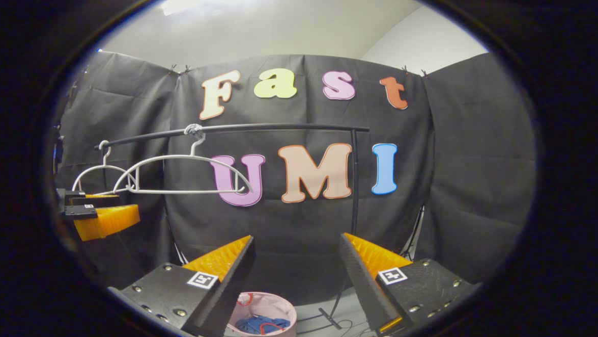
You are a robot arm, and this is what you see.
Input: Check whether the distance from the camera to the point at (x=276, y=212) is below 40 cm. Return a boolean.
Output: False
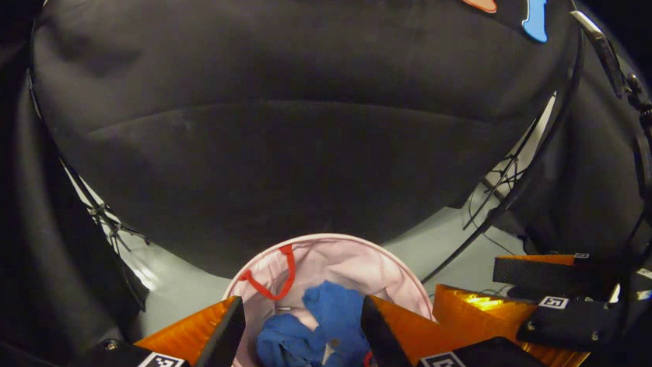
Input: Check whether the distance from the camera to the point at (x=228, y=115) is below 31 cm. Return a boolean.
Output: False
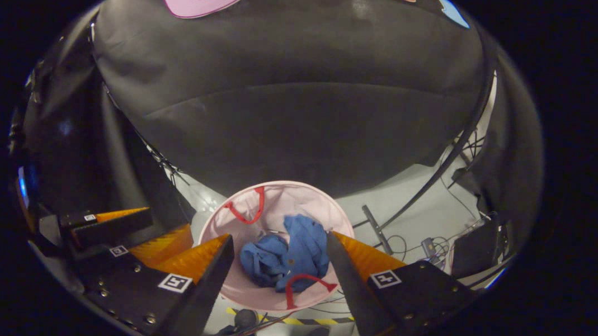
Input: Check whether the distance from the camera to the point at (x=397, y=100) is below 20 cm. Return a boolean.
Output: False
